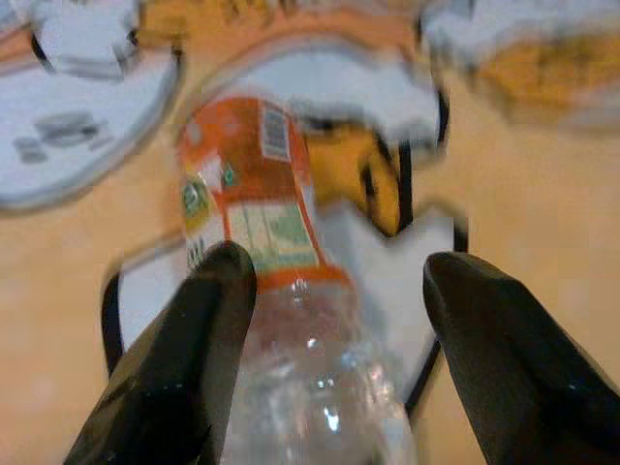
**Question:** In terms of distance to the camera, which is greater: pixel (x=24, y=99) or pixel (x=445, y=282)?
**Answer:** I'd go with pixel (x=24, y=99).

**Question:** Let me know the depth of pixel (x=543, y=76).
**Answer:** Roughly 23.4 centimetres from the viewpoint.

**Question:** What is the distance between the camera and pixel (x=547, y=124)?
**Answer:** Pixel (x=547, y=124) sits about 20.4 centimetres away.

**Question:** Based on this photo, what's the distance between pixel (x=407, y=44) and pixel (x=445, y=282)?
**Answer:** My estimate is 22.2 centimetres.

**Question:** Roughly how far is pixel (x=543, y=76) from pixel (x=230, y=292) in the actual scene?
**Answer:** My estimate is 24.4 centimetres.

